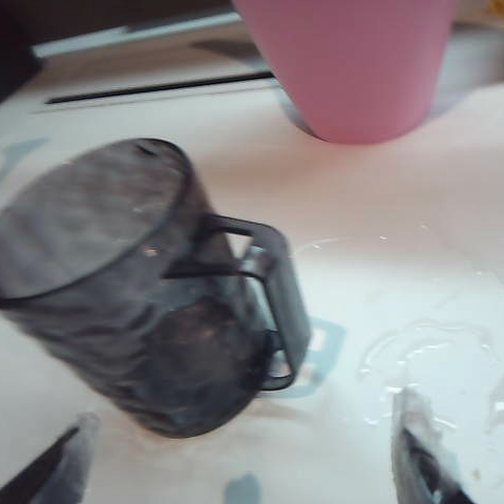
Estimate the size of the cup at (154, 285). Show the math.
Actual span ≈ 12.4 cm
Edges: (33, 184), (279, 389)
Span in pixels = √((279 − 33)² + (389 − 184)²) = 320 px
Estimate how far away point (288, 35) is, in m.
0.257
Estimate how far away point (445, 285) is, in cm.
21.2
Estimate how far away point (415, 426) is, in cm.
17.3
